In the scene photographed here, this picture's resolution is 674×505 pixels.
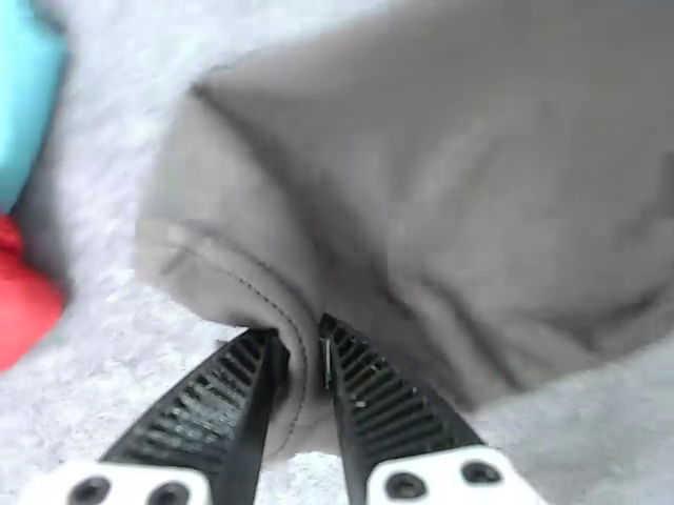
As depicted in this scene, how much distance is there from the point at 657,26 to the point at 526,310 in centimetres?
10.4

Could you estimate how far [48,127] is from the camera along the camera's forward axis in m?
0.17

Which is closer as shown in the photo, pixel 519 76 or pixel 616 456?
pixel 519 76

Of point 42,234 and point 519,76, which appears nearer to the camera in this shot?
point 519,76

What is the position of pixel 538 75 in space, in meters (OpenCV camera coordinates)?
(0.070, -0.057, 0.158)

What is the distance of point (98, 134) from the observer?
0.567ft

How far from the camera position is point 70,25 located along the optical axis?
6.30 inches

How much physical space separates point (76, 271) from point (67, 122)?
0.06m

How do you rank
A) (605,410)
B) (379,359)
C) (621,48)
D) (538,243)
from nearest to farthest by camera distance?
1. (379,359)
2. (621,48)
3. (538,243)
4. (605,410)

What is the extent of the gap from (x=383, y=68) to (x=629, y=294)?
12.5 centimetres

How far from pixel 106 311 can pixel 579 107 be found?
19.4 cm

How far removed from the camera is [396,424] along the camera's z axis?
0.09 m

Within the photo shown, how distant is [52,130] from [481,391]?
191mm

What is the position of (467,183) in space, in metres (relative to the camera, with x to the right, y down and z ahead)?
(0.050, -0.023, 0.171)

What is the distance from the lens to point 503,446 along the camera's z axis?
0.22 m

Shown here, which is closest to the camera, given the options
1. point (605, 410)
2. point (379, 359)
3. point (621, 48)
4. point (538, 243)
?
point (379, 359)

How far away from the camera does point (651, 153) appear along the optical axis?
16.4 centimetres

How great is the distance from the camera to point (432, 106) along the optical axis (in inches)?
6.38

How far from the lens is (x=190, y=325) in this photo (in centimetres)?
20.0

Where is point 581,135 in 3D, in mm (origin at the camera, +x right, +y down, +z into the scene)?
(87, -38, 164)

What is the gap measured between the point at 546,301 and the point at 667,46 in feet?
0.31

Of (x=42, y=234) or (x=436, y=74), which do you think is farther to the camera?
(x=42, y=234)

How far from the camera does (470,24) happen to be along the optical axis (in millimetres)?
152
